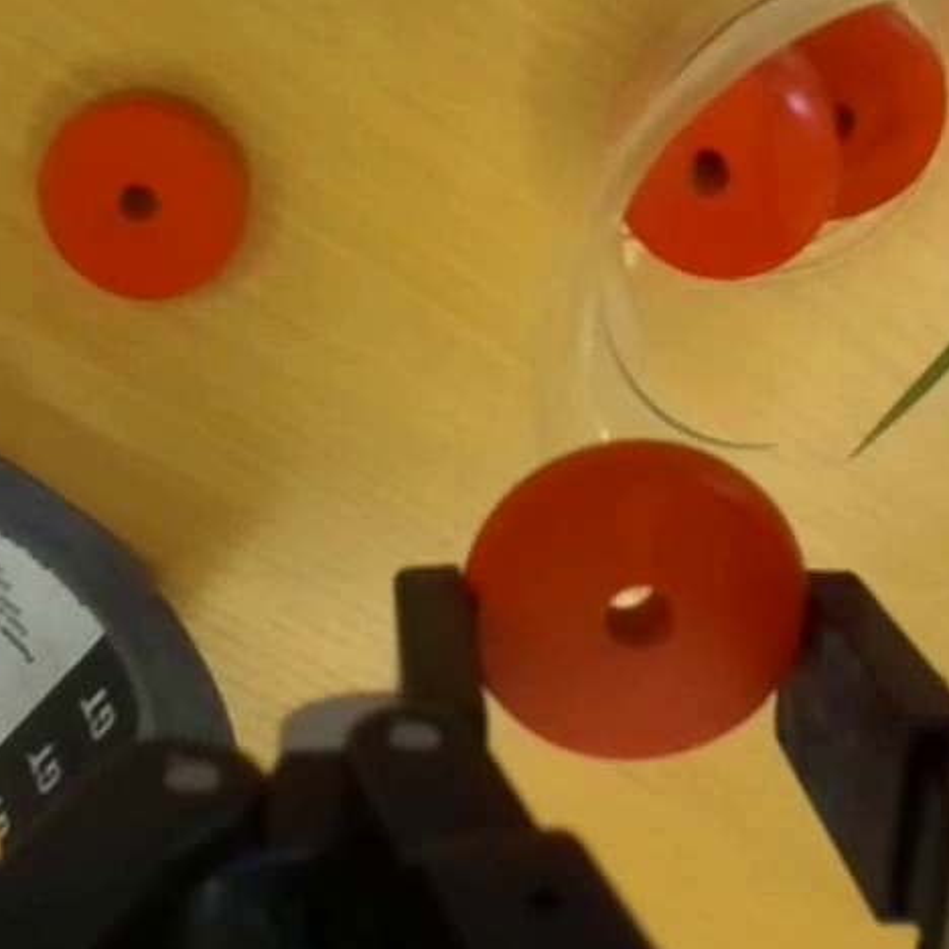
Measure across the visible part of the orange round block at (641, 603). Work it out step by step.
Physical span ≈ 3.6 cm
Edge pixels: (613, 443), (667, 752)
Apparent span = √((667 − 613)² + (752 − 443)²) = 314 px
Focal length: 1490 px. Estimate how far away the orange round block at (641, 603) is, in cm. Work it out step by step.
Distance from the camera = focal length × physical span ÷ apparent span = 1490 × 3.6 ÷ 314 = 17.1 cm
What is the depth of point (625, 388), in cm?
28.8
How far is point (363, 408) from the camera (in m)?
0.293
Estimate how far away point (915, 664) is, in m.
0.141
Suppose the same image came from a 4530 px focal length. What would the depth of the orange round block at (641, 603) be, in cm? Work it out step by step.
Distance from the camera = focal length × physical span ÷ apparent span = 4530 × 3.6 ÷ 314 = 51.9 cm
